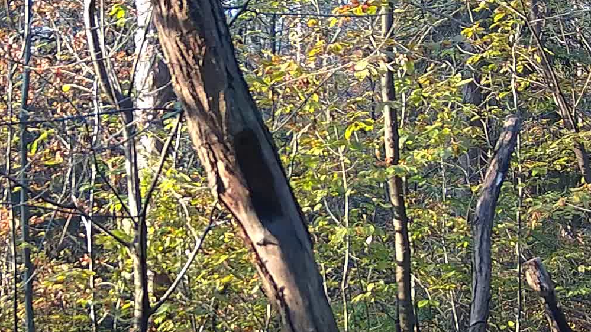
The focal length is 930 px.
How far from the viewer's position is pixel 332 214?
22.6 feet

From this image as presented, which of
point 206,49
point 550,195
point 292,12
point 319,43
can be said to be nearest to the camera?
point 206,49

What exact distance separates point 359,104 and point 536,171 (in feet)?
4.84

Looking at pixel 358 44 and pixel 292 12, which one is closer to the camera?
pixel 292 12

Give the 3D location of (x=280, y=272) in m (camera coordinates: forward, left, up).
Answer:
(3.14, 0.05, -0.36)

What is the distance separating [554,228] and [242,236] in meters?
5.10

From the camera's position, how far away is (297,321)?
3.13 meters

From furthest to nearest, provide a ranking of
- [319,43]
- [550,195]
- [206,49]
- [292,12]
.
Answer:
[550,195] > [319,43] > [292,12] > [206,49]

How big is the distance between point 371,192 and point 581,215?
5.77ft

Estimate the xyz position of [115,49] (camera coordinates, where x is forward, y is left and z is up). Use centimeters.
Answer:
(495, 95, 62)

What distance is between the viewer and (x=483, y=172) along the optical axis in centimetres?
749

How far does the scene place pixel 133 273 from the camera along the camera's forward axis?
18.2 feet

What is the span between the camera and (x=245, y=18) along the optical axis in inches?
231

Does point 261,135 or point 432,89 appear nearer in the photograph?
point 261,135

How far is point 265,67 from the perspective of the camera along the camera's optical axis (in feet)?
19.2

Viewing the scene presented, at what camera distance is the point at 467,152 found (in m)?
8.12

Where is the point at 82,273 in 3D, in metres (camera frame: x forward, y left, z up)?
(5.94, 1.34, -0.68)

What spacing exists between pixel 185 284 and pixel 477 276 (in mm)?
2438

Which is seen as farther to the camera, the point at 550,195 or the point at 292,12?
the point at 550,195

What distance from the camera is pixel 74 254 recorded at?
25.1 feet

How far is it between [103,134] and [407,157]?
211 cm

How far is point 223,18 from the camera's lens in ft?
10.2

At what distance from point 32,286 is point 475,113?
334cm
